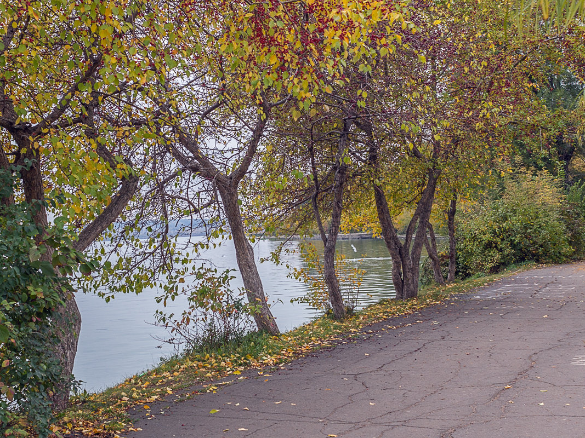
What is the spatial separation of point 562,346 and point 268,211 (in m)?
6.43

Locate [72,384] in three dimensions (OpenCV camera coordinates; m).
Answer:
(-1.98, 1.49, 4.89)

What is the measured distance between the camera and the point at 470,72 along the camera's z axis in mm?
12707

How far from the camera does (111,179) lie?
5.36m

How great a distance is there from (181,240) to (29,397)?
231 inches

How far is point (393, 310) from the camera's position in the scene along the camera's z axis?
12.6 m

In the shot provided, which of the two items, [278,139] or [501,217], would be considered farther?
[501,217]

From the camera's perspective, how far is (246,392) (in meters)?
6.50

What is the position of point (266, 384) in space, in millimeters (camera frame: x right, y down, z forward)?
(-332, 2086, 6873)

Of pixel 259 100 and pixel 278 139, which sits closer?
pixel 259 100

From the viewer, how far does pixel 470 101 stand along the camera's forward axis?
12120 mm

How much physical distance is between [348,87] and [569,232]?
17.9 meters

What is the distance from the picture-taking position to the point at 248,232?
11221 millimetres

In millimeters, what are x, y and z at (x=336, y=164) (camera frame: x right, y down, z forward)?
(944, -1160, 11592)

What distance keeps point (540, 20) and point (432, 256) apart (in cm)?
921

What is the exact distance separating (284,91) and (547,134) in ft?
20.8

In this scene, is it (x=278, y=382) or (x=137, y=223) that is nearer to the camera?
(x=278, y=382)

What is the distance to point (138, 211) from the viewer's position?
9319mm

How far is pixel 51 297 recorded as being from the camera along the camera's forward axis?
441 centimetres

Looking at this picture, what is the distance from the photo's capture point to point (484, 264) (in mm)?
23179

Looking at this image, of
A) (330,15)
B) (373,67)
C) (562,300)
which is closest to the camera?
(330,15)

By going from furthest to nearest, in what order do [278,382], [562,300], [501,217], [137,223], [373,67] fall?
[501,217]
[562,300]
[373,67]
[137,223]
[278,382]

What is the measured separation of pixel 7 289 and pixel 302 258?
30.9 ft
